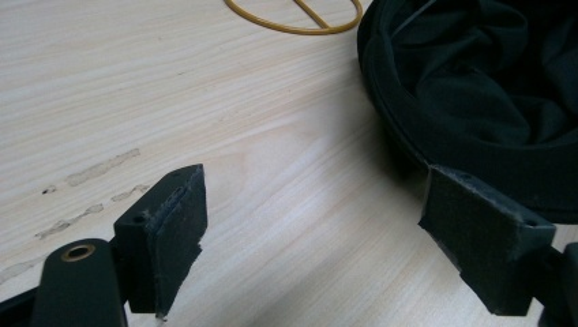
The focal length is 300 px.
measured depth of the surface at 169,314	12.8cm
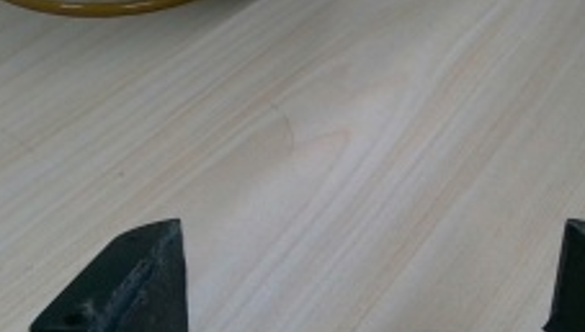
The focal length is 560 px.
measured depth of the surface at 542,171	20.1cm
